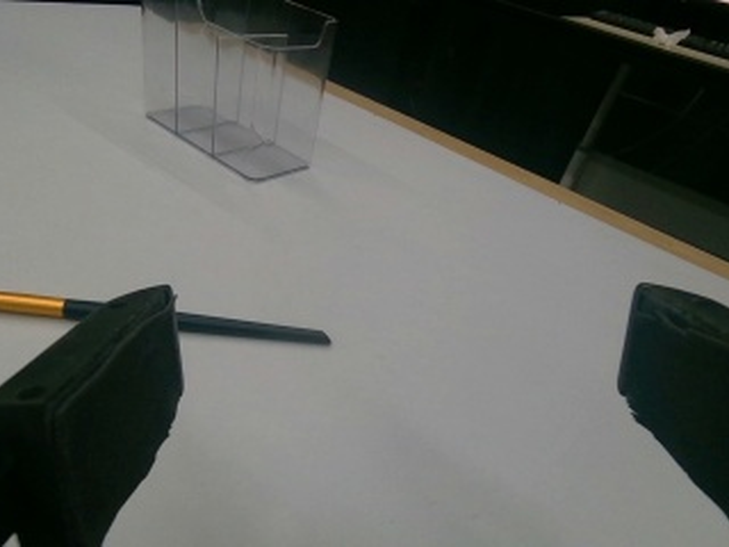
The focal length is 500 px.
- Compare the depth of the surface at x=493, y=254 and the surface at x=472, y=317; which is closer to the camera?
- the surface at x=472, y=317
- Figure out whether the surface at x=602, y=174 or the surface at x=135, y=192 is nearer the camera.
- the surface at x=135, y=192
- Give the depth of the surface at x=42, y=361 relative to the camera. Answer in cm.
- about 6.4 cm
